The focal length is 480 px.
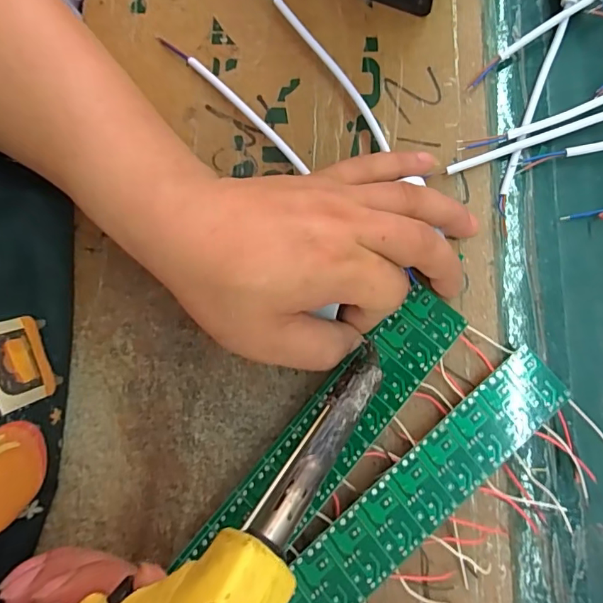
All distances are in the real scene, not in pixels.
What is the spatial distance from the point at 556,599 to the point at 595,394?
105mm

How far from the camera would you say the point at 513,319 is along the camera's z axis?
0.266m

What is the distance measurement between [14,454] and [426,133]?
0.270 meters

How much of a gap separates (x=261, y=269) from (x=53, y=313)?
0.477 ft

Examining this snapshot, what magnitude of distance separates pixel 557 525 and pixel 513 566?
0.104 feet

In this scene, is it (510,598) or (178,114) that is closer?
(510,598)

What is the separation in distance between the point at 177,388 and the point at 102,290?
0.238ft

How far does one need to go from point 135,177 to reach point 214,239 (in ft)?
0.155

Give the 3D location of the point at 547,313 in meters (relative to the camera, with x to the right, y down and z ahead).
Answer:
(0.143, 0.007, 0.265)

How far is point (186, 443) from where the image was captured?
0.939ft

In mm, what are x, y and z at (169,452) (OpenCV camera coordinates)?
(-68, 79, 287)

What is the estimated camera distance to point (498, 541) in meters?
0.259

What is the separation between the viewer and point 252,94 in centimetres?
29.5

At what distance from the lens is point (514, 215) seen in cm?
27.0

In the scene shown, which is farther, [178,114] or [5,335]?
[178,114]

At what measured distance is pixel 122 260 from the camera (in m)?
0.300

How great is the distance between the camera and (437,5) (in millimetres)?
282

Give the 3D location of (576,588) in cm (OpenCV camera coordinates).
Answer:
(14.4, 14.7, 25.5)

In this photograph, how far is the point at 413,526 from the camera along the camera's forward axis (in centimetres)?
25.0

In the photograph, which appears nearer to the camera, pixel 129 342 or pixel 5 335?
pixel 5 335

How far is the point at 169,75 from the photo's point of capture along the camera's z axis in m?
0.303
